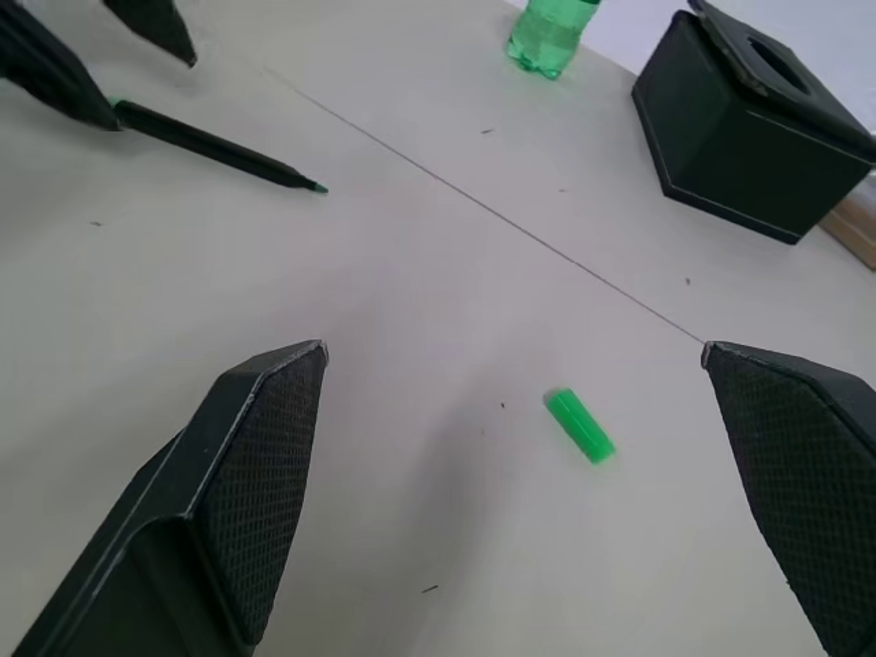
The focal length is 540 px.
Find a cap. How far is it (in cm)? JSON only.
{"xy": [578, 426], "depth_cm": 21.6}
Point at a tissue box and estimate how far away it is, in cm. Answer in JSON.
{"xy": [746, 130], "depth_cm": 38.3}
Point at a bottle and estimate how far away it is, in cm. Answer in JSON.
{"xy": [548, 33], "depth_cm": 48.3}
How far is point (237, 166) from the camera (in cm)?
25.6
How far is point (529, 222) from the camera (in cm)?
33.2
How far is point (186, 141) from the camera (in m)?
0.247
